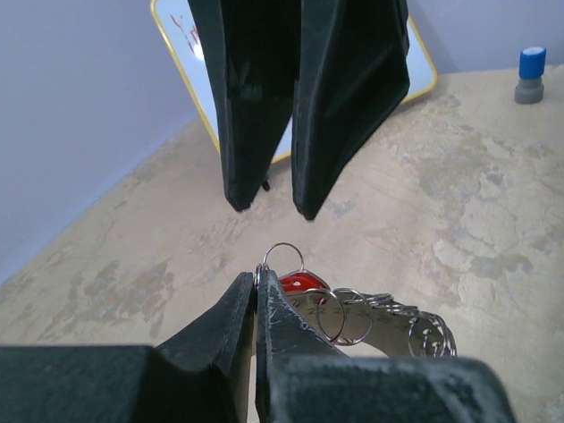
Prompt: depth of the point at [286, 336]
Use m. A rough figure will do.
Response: 0.08 m

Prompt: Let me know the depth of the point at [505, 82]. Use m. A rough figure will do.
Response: 0.56 m

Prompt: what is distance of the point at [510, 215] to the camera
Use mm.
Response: 372 mm

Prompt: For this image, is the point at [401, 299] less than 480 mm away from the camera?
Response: yes

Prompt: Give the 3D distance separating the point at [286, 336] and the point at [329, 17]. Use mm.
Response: 95 mm

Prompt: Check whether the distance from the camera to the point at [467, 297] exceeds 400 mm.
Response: no

